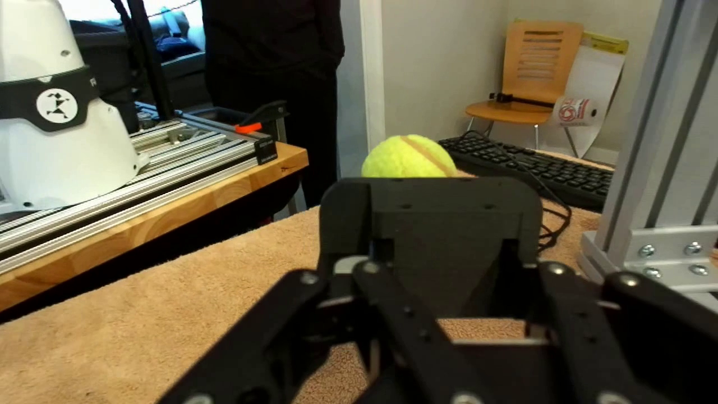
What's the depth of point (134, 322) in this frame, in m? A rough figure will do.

Its depth is about 0.40 m.

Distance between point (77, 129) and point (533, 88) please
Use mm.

About 2304 mm.

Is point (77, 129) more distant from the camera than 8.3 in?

Yes.

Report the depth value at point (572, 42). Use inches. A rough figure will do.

I'd say 84 in.

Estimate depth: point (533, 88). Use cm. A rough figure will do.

Around 230 cm.

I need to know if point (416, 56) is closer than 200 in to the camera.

Yes.

